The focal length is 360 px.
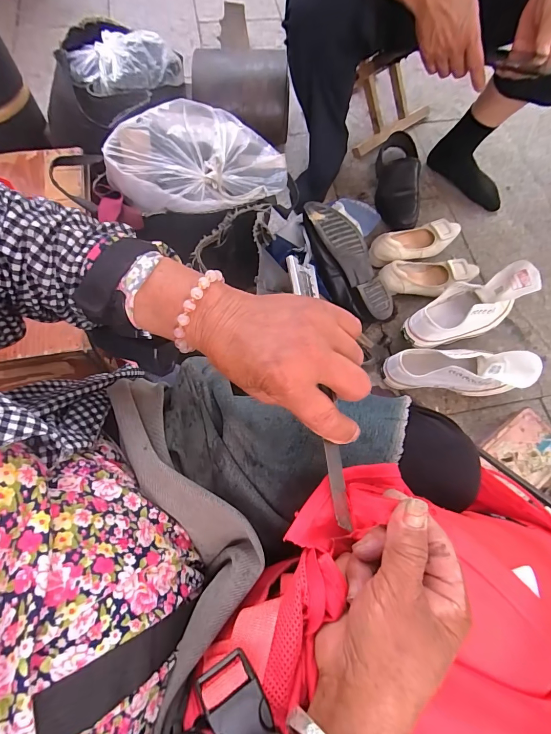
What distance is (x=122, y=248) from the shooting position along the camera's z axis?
0.246 meters

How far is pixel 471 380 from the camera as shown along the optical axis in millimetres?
695

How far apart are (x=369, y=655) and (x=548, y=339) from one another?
87.0 centimetres

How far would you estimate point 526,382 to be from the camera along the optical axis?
652 mm

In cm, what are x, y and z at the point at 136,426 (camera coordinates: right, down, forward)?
(-10.8, 4.6, 27.8)

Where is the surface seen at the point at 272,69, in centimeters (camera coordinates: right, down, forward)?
(-0.8, -69.3, 83.3)

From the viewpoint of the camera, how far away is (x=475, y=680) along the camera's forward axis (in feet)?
0.739

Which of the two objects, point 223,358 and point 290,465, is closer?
point 223,358

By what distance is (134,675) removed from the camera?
19.9 centimetres

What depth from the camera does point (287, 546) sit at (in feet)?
1.009

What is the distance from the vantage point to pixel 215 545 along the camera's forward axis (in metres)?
0.279

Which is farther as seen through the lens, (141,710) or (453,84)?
(453,84)

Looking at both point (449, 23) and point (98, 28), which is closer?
point (449, 23)

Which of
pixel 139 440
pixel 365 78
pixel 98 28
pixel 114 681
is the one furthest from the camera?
pixel 365 78

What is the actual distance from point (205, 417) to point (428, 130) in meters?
1.154

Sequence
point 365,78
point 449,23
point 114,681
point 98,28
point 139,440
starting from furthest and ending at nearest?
point 365,78
point 98,28
point 449,23
point 139,440
point 114,681

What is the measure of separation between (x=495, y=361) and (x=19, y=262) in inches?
30.47

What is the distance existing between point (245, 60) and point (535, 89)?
0.611 metres

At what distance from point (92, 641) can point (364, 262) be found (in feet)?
2.296

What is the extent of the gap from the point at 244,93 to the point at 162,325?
0.856 metres

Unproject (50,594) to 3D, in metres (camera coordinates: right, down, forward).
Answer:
(-0.119, 0.120, 0.188)

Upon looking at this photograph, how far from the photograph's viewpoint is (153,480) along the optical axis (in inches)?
10.10

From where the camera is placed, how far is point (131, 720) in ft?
0.650
